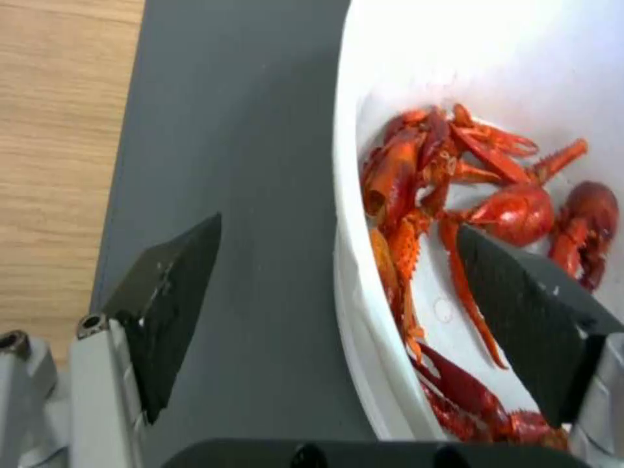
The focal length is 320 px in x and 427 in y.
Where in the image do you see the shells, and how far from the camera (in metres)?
(455,195), 0.188 metres

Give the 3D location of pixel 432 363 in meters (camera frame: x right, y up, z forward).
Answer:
(0.059, -0.047, 0.152)

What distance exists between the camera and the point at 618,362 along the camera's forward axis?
0.068 meters

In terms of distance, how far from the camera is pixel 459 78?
0.180m

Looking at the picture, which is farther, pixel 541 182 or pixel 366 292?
pixel 541 182

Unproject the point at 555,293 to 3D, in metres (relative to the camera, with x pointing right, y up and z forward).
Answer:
(0.065, -0.012, 0.083)

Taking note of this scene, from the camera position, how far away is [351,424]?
0.149m

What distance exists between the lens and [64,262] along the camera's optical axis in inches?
5.92

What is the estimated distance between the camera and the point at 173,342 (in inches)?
3.66

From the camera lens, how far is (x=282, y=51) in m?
0.218

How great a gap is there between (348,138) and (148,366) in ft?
0.234

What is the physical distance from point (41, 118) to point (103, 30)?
5.9cm

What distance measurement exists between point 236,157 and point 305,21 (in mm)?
105

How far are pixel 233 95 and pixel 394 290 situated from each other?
131 mm

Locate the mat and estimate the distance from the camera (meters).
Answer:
[260, 195], 0.178 meters

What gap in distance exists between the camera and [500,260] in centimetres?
10.1

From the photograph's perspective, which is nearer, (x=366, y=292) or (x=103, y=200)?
(x=366, y=292)

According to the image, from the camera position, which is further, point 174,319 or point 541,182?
point 541,182

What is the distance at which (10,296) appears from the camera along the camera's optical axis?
0.142 meters
